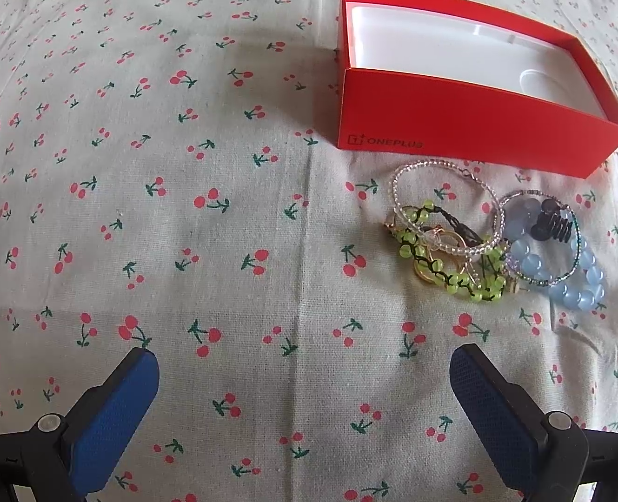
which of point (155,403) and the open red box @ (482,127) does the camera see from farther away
the open red box @ (482,127)
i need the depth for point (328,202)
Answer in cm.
17 centimetres
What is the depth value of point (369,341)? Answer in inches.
6 inches
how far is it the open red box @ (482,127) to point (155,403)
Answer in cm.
21 centimetres
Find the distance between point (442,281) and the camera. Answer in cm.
15 centimetres
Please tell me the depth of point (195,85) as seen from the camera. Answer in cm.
19 centimetres
